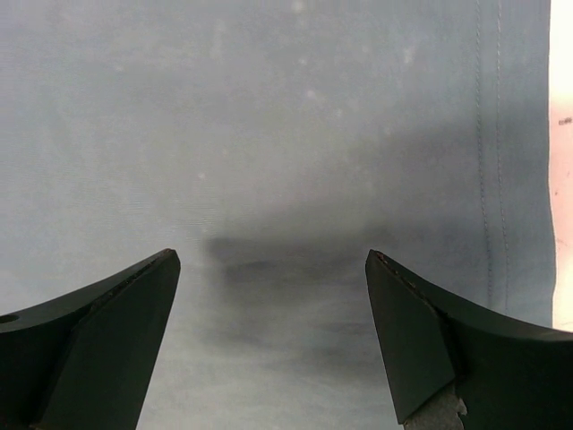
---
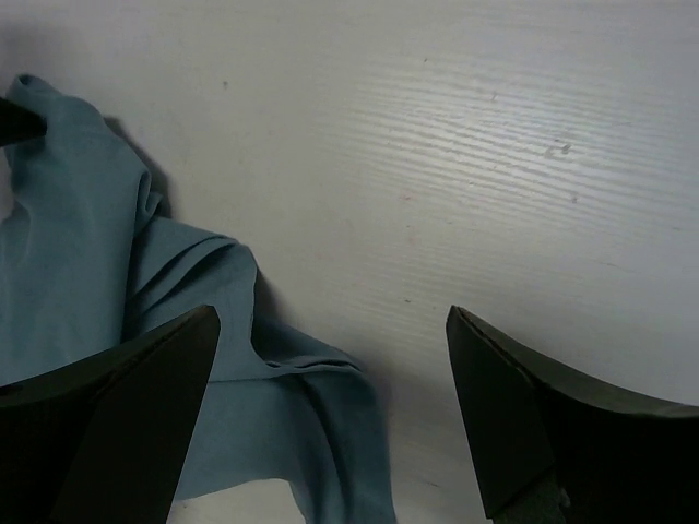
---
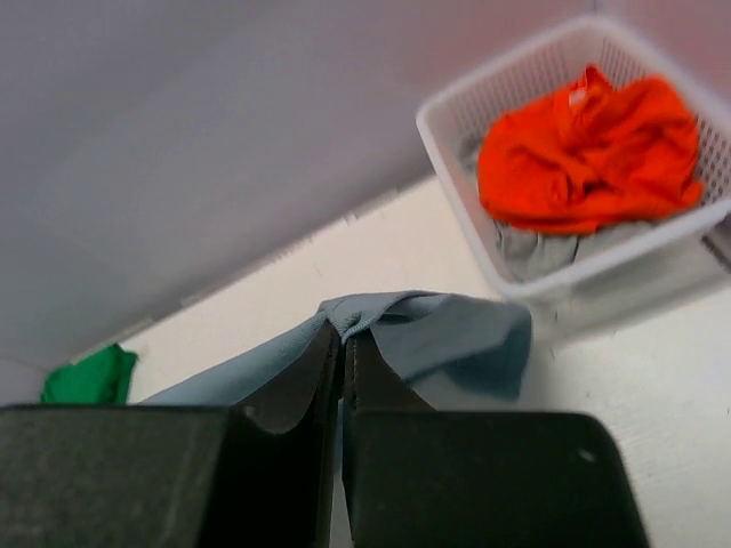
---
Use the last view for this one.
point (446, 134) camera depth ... 24.5 inches
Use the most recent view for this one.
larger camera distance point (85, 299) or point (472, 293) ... point (85, 299)
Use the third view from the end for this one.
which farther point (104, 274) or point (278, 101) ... point (104, 274)
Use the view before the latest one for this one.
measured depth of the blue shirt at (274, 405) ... 8.4 inches
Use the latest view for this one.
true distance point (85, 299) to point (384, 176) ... 23.0 inches
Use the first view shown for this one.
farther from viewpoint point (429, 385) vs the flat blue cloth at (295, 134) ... the flat blue cloth at (295, 134)
